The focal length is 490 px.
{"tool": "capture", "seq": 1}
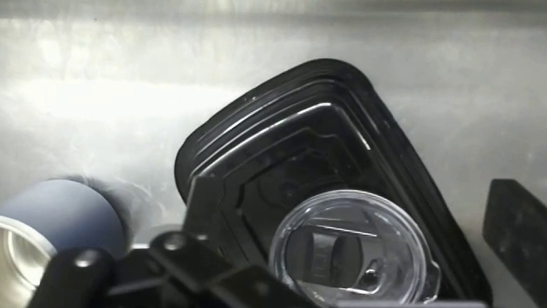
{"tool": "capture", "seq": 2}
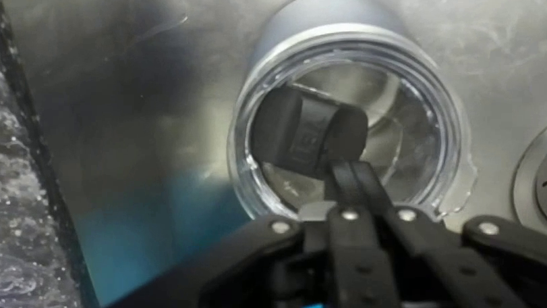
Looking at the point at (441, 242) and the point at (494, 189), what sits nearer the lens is the point at (441, 242).
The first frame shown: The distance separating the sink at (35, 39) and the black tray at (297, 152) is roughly 20.2 cm.
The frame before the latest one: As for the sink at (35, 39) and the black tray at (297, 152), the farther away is the sink.
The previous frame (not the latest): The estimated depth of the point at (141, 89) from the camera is 34.2 cm.
